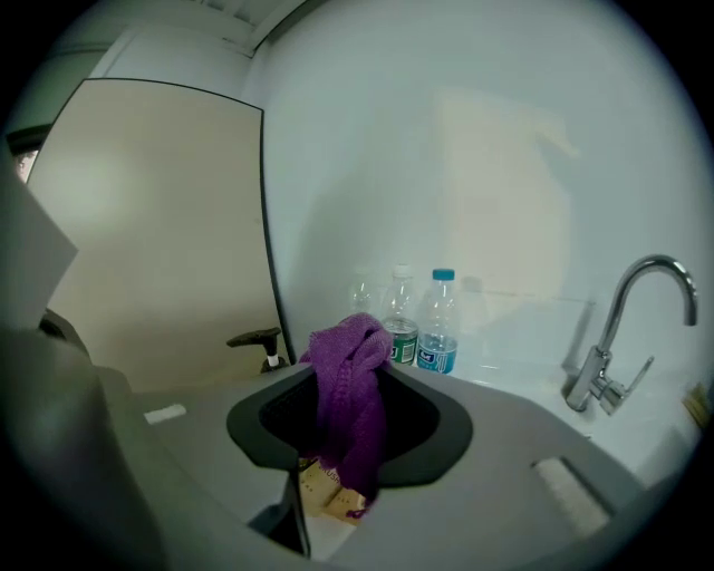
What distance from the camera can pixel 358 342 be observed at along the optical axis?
0.099 meters

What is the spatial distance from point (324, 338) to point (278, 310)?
23.31 inches

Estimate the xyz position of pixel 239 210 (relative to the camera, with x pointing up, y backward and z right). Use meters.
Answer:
(0.260, -0.510, -0.427)

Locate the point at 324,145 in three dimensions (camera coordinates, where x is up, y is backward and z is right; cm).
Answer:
(38.5, -39.4, -9.4)

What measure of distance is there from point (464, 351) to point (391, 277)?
0.699 feet

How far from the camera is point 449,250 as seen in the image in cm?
28.1

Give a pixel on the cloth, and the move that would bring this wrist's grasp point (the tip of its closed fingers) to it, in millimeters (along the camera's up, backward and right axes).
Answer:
(350, 390), offset (-7, 23, 3)

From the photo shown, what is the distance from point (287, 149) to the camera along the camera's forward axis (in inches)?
19.04

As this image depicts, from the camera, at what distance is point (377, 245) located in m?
0.360

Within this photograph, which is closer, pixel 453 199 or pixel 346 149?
pixel 453 199

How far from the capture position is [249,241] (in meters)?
0.533

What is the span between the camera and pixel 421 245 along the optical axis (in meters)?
0.308

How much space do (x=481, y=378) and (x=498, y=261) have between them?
0.744ft

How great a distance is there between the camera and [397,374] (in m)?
0.084

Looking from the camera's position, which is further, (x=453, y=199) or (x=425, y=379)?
(x=453, y=199)

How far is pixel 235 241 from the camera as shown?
0.497m

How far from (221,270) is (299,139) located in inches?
19.59

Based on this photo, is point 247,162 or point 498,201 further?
point 247,162
